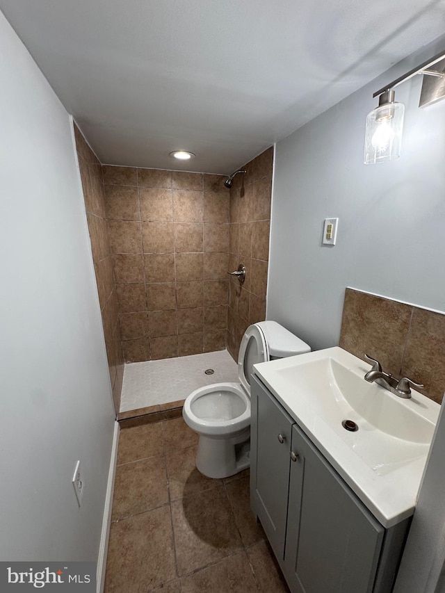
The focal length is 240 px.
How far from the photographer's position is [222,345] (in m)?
2.94

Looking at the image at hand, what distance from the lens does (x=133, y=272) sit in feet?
7.97

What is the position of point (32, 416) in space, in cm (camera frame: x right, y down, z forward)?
(-51, 32, 64)

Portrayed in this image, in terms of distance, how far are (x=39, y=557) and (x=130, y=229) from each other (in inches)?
86.3

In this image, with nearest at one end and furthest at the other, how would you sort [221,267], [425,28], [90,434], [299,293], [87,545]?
[425,28] → [87,545] → [90,434] → [299,293] → [221,267]

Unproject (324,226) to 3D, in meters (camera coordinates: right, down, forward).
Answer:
(0.54, -0.37, 1.26)

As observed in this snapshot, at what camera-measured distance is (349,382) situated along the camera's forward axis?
104 cm

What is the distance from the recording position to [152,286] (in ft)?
8.29

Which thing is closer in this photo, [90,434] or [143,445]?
[90,434]

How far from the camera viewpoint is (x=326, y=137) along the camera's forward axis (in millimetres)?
1219

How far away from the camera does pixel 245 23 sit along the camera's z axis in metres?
0.71

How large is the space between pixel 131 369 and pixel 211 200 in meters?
1.97

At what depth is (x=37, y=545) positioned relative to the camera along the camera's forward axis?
0.61 m

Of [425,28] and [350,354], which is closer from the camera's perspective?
[425,28]

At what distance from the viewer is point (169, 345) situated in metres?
2.75

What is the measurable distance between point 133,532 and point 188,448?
55 centimetres

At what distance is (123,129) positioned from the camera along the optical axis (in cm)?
143

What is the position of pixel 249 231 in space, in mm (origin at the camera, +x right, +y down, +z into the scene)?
(239, -568, 2078)

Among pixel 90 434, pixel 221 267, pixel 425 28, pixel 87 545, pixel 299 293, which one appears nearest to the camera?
pixel 425 28

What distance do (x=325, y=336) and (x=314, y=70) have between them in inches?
46.6

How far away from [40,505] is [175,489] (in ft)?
3.35

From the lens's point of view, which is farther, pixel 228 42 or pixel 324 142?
pixel 324 142

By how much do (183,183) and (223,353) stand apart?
192cm
